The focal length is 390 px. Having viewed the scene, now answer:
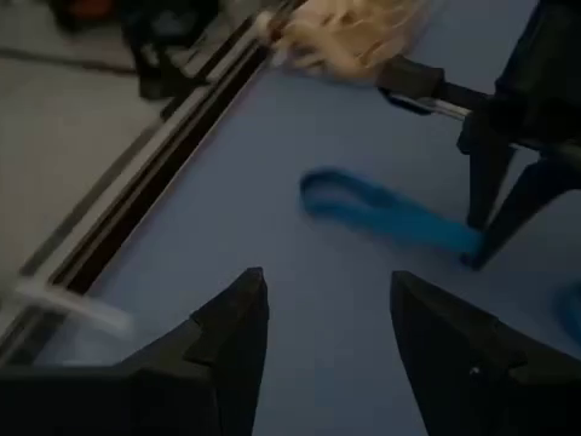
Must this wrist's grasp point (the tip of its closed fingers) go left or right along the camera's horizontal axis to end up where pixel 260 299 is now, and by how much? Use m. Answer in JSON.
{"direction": "left", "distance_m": 0.019}

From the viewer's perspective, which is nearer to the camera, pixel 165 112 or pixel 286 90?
pixel 286 90

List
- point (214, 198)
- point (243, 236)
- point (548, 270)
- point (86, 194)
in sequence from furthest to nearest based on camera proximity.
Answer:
point (86, 194)
point (214, 198)
point (243, 236)
point (548, 270)

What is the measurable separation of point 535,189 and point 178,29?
233.6 cm

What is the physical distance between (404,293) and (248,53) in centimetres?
41.4

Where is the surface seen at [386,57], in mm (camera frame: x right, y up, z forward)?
(100, 167, 407)

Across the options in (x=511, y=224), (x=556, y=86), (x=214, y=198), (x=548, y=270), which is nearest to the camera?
(x=556, y=86)

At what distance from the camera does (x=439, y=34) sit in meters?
0.441

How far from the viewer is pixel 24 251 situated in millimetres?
1483

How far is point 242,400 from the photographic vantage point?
75mm

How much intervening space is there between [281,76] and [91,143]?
165.8cm

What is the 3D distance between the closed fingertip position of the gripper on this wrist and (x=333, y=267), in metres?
0.176

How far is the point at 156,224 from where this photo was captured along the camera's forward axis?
0.334 meters

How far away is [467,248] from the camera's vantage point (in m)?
0.227

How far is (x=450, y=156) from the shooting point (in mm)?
329

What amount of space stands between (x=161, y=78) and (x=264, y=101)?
1.763 m

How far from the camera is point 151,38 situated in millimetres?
1835

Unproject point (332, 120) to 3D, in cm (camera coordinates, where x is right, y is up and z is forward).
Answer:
(4.0, 9.4, 38.0)

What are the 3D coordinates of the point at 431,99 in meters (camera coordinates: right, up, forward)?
(0.079, 0.066, 0.218)

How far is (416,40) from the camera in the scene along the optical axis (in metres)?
0.441

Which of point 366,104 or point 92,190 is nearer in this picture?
point 366,104

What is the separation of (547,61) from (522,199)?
69 mm

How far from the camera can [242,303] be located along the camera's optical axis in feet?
0.268

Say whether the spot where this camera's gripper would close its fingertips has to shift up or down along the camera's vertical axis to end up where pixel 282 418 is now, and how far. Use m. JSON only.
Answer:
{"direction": "down", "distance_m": 0.097}

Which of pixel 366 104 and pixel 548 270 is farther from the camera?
pixel 366 104

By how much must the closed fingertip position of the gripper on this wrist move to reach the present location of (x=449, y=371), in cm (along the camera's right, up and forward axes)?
(1.8, -0.9, -3.6)

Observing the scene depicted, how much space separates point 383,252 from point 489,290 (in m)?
0.074
